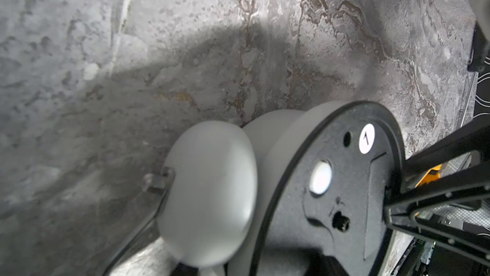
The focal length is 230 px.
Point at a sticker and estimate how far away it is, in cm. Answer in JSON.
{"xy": [366, 138], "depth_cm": 10.3}
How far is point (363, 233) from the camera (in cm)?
12.3
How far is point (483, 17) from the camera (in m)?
0.141
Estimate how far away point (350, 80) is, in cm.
16.7
